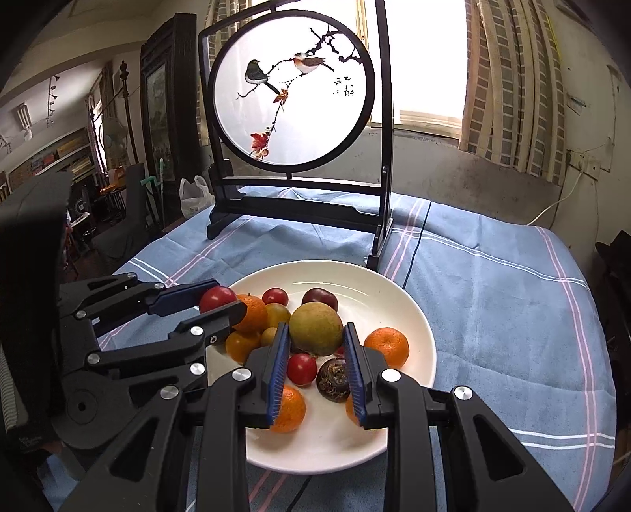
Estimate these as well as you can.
please estimate depth for the point at (310, 119)
[a] 13 in
[b] 7 in
[c] 25 in
[d] 49 in
a
please estimate depth for the point at (385, 405)
[a] 1 in
[b] 3 in
b
please estimate depth for the point at (339, 436)
[a] 4 in
[b] 2 in
[c] 7 in
c
please estimate depth for the point at (123, 199)
[a] 156 in
[b] 254 in
[c] 59 in
[d] 95 in
d
please estimate depth for the point at (469, 255)
[a] 15 in
[b] 27 in
a
